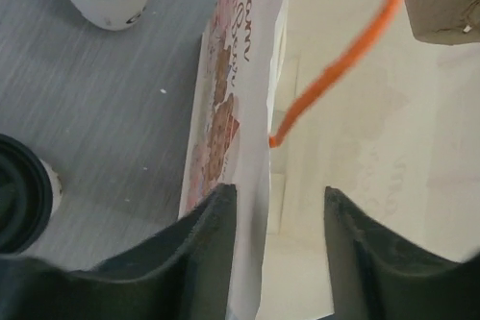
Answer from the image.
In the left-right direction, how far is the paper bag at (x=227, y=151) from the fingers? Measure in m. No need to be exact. 0.03 meters left
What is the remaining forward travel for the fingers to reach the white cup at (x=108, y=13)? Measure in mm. 209 millimeters
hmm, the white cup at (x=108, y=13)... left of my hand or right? left
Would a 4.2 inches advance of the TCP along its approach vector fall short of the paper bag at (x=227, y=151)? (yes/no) no
